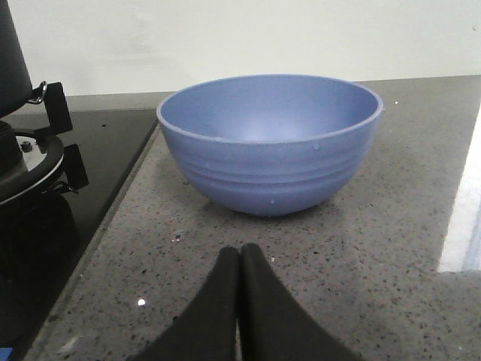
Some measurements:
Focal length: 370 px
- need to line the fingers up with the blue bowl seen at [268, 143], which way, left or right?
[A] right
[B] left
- A
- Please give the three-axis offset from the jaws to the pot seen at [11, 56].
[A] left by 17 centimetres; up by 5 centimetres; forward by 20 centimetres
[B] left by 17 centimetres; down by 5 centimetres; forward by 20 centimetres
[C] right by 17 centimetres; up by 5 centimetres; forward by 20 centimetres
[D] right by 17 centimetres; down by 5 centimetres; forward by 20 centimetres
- A
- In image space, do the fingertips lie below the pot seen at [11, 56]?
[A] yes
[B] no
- A
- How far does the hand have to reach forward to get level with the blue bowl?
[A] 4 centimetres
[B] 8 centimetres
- B
